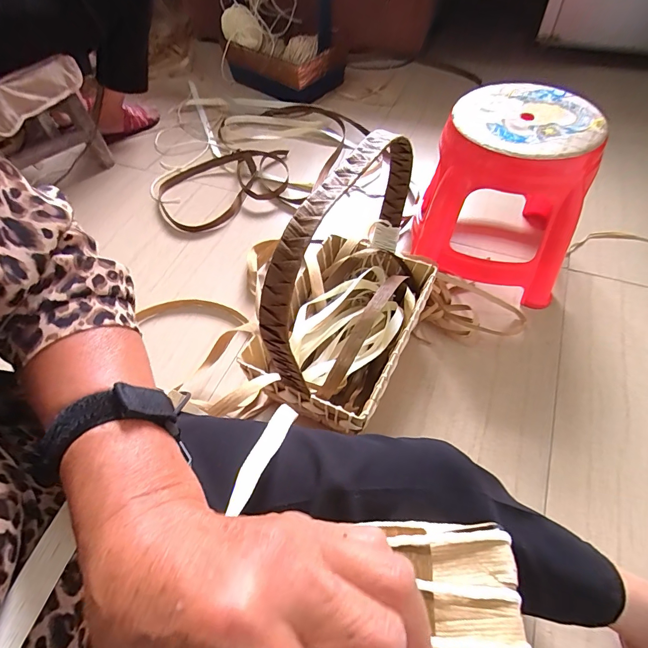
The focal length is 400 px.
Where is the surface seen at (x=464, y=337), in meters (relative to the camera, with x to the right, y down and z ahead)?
(0.282, 0.026, 0.796)

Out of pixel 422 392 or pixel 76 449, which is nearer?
pixel 76 449

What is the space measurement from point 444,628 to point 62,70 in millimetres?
1348

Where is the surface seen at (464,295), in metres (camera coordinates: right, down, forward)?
(0.304, -0.062, 0.863)

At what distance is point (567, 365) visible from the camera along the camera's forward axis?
30.94 inches

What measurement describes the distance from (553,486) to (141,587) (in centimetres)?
70.3

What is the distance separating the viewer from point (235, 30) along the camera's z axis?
1.37m

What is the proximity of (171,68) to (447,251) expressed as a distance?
5.062ft

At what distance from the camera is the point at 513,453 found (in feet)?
2.25

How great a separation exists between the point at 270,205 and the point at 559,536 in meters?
0.96

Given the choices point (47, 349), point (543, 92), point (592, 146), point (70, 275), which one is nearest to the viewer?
point (47, 349)

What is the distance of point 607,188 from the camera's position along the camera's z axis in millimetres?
1168

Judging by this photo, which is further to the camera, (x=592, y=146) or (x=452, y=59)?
(x=452, y=59)

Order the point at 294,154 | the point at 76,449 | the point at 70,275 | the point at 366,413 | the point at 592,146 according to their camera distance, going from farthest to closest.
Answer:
the point at 294,154, the point at 592,146, the point at 366,413, the point at 70,275, the point at 76,449

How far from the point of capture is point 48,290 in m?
0.24

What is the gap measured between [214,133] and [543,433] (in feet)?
4.15

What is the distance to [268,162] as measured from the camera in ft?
3.87

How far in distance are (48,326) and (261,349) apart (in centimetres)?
47.7

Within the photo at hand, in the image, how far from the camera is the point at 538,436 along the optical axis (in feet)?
2.32

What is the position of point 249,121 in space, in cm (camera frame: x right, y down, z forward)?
(-25.8, -69.8, 137.1)

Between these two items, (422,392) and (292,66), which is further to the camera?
(292,66)

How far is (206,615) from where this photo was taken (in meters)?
0.12

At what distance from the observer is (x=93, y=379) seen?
21.4cm
